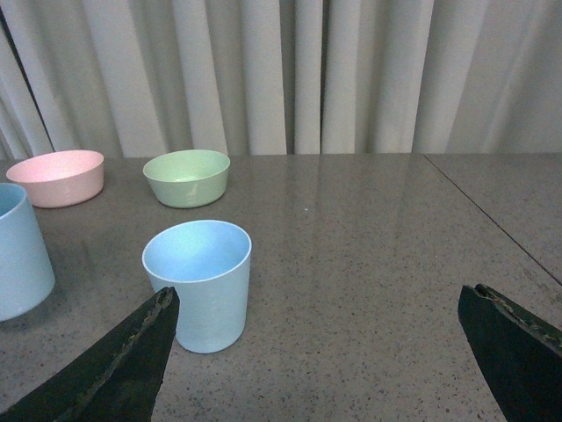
If this image were rotated 180 degrees, which side of the blue cup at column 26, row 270 would the gripper be on, right or left?

left

From the wrist camera's view, which side of the blue cup faces toward the gripper: left or right?

right

